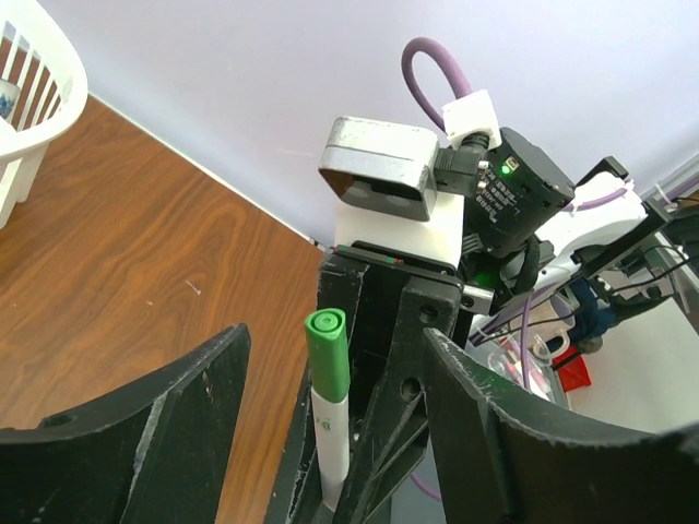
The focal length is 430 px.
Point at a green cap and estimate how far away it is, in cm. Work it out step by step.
Pixel: (326, 326)
Opposite edges: (309, 357), (347, 354)
Span in pixels = √((347 - 309)² + (357 - 354)²) = 38 px
True span ≈ 1.2 cm
Distance = focal length × true span / span in pixels = 430 × 1.2 / 38 = 13.6 cm
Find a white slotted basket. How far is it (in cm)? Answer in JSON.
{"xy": [39, 60], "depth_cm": 44.7}
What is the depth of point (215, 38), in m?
0.630
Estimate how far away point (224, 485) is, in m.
0.409
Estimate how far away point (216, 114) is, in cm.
69.9
